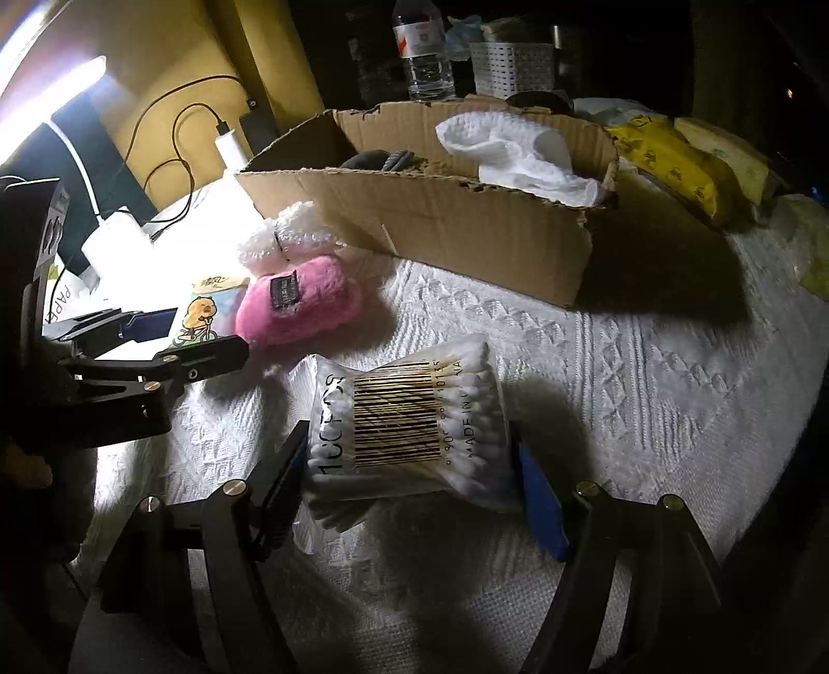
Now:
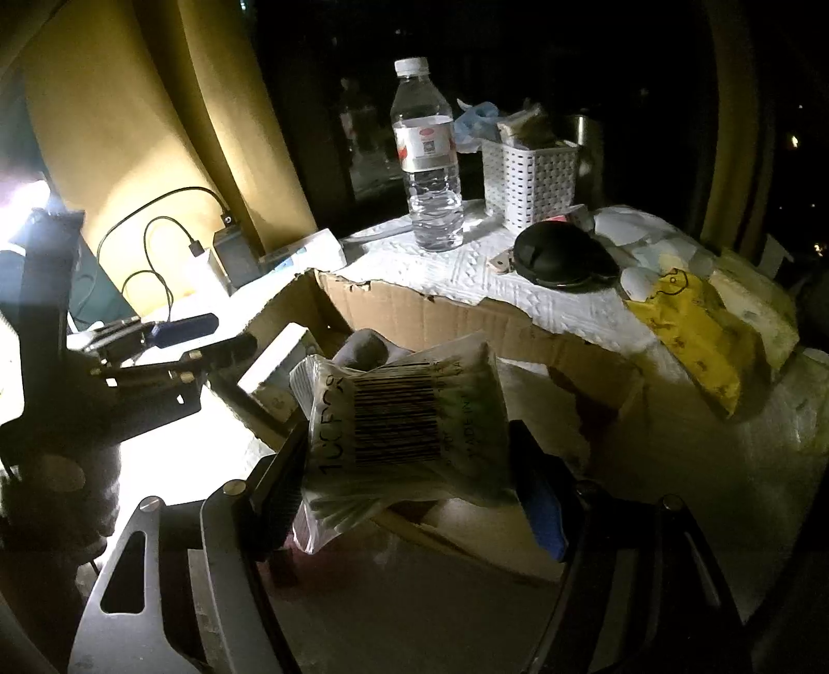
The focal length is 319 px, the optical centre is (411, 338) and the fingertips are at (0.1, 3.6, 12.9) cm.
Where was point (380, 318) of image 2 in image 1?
[387, 137]
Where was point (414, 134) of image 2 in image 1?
[411, 28]
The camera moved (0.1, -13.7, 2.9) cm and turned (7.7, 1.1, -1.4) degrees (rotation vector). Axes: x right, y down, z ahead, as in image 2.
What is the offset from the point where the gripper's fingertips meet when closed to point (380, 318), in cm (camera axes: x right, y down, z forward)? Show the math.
Same point in image 1: (387, 137)
Lens distortion: too large to triangulate
Depth ~ 24.7 cm
Right of the camera = (x - centre x) * depth / focal length = (380 - 411) * 24.7 / 319 = -2.4 cm
Down from the camera = (y - centre y) * depth / focal length = (318 - 338) * 24.7 / 319 = -1.5 cm
From the fingertips = (right, down, depth) - fingertips = (-2.4, -1.5, 24.7) - (0.1, 3.6, 12.9) = (-2.5, -5.1, 11.8) cm
Between the fingers? no
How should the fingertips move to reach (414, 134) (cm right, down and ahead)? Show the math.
Same point in image 1: (411, 28)
Lens distortion: too large to triangulate
Depth ~ 26.3 cm
Right of the camera ~ 0.3 cm
Down from the camera ~ -19.8 cm
From the fingertips = (right, down, depth) - fingertips = (0.3, -19.8, 26.3) - (0.1, 3.6, 12.9) = (0.2, -23.4, 13.4) cm
Between the fingers? no
